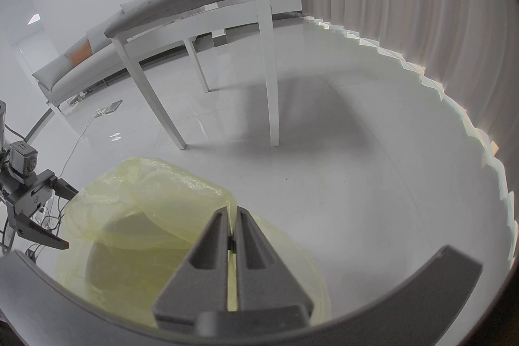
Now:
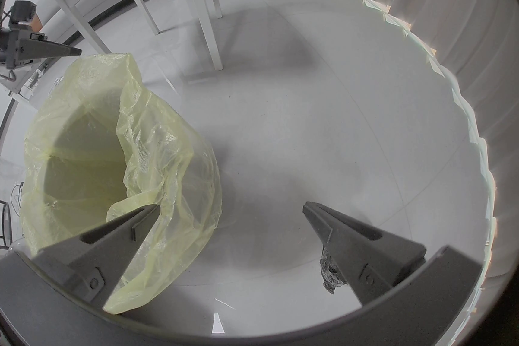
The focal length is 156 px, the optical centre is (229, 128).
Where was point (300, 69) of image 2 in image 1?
[355, 151]
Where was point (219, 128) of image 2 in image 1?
[274, 214]
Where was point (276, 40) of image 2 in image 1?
[329, 116]
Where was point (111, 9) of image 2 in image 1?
[160, 54]
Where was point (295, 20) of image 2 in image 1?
[345, 93]
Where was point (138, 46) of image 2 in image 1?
[186, 100]
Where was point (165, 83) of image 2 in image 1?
[215, 152]
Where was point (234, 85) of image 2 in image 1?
[290, 166]
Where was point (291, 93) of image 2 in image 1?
[348, 180]
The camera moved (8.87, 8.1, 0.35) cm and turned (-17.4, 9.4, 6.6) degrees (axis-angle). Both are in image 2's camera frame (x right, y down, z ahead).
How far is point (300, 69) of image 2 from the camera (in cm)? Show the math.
Same point in image 1: (355, 151)
Lens distortion: too large to triangulate
Estimated depth ≈ 42.7 cm
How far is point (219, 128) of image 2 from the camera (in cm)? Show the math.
Same point in image 1: (274, 214)
Lens distortion: too large to triangulate
Estimated depth ≈ 39.0 cm
